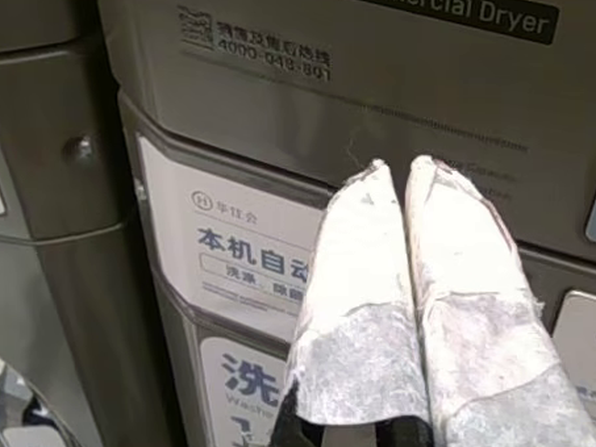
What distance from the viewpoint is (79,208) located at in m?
0.510

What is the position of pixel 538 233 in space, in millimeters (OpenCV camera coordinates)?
(93, 4, 325)

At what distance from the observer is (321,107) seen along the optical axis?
32.9 centimetres

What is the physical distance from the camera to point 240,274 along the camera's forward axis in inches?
16.97

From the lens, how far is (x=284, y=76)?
32.6 centimetres

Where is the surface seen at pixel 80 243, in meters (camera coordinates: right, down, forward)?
(-0.132, 0.012, 0.531)

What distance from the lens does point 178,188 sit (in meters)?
0.408

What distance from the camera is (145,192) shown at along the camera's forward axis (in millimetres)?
441

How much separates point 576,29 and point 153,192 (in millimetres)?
236

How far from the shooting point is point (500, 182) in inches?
12.41

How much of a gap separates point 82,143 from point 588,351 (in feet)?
0.953

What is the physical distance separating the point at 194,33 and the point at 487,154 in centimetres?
12.1

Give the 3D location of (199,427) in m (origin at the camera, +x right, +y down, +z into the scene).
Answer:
(-0.066, 0.138, 0.584)

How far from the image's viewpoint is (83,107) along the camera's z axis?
1.520ft

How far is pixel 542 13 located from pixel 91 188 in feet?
1.027

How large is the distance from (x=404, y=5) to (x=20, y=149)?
266 mm

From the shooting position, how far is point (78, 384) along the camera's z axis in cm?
63.4

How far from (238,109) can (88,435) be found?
423mm
